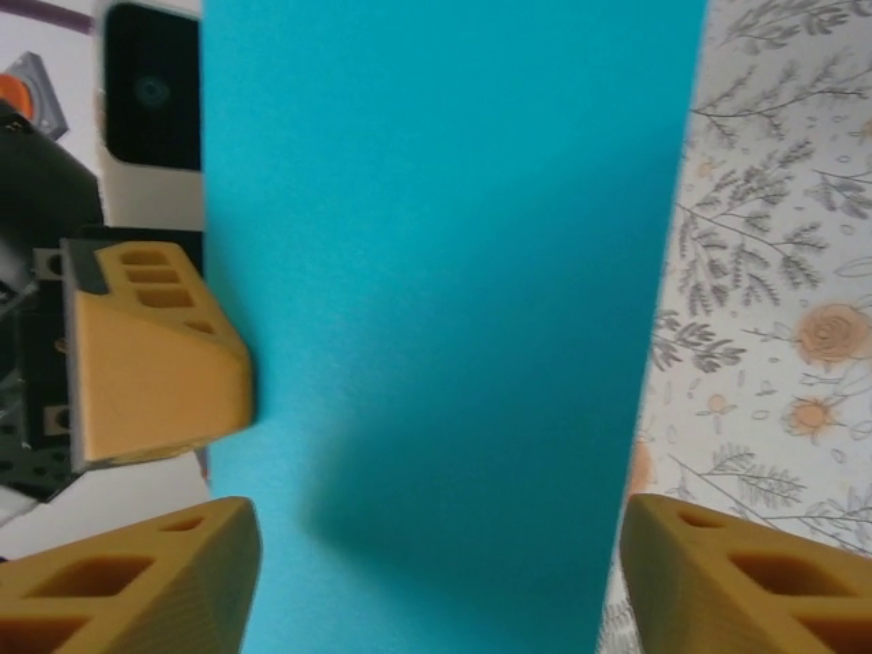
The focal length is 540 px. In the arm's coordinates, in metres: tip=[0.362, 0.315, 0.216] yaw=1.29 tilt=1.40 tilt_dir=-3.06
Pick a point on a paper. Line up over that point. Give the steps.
Paper: at (450, 273)
Going straight down, the gripper lands at: (440, 521)
Gap right in the image: about 0.032 m
Gap up in the image: about 0.025 m
Image right, in the arm's axes = (cos(yaw), sin(yaw)) = (cos(1.29), sin(1.29)) = (0.277, 0.961)
Image up, in the arm's axes = (-sin(yaw), cos(yaw)) = (-0.961, 0.277)
Move = gap right * image right + gap up * image up = 0.032 * (0.277, 0.961) + 0.025 * (-0.961, 0.277) = (-0.015, 0.038) m
New position = tip + move = (0.362, 0.315) + (-0.015, 0.038) = (0.347, 0.353) m
Length of the move = sqrt((-0.015)^2 + 0.038^2) = 0.041 m
Lined up to begin with (within 0.02 m)? 0.041 >= 0.02, so no
